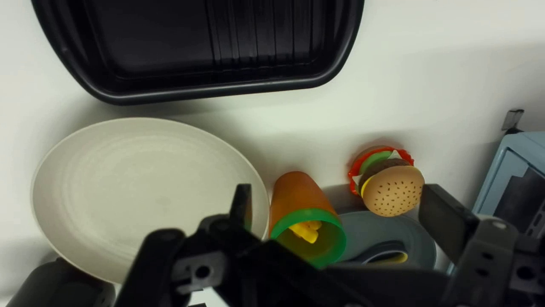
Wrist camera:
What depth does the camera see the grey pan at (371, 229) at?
about 43.3 cm
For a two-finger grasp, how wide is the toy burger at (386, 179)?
about 8.1 cm
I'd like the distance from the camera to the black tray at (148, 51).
about 28.6 cm
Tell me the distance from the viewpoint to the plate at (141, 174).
about 35.1 cm
